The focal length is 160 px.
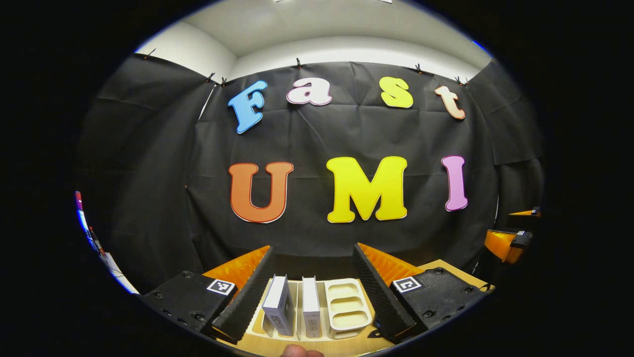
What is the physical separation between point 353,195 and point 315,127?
0.327 meters

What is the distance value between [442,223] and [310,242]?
58.3 centimetres

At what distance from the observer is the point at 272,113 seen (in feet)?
1.923

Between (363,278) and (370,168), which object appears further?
(370,168)

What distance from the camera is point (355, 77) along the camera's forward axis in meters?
0.603

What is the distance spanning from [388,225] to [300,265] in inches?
15.53

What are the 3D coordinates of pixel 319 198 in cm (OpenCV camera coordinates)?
(1.2, 7.2, 56.3)

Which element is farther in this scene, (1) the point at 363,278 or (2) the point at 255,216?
(2) the point at 255,216

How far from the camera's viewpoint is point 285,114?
58.5 centimetres

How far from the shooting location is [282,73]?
24.37 inches

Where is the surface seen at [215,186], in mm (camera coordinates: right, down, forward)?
(-428, 30, 569)

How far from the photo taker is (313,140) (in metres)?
0.576

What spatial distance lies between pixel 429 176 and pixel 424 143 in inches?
6.79

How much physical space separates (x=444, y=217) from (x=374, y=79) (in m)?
0.816

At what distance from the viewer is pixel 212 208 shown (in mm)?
558

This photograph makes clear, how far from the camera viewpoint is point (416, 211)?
53.2 cm

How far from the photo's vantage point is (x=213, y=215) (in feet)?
1.829

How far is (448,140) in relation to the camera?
0.526 m

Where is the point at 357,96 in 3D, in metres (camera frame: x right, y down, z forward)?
(0.182, -0.425, 0.590)

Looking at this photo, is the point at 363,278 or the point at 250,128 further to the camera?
the point at 250,128

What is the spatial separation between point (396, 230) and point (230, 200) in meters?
0.682
